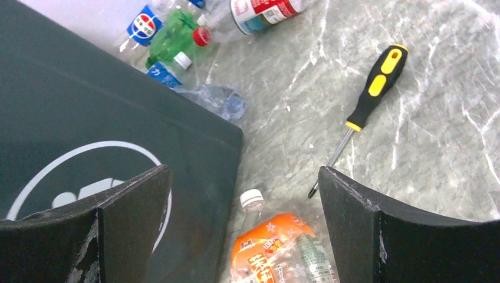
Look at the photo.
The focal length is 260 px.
<question>Robot, how far forward along the gripper's pointing direction is the bottle at pixel [238, 17] from your fingertips?</question>
<answer>The axial distance from the jaws to the bottle at pixel [238, 17] is 31 cm.</answer>
<question>Which direction, left or right, aligns the end effector with the bottle at pixel [238, 17]?</question>
<answer>To bring the tool in line with the bottle at pixel [238, 17], nudge it left.</answer>
<question>Find the distance between the white cap at pixel [252, 196] and the camera.</question>
<answer>Measured from the camera, the white cap at pixel [252, 196] is 34 cm away.</answer>
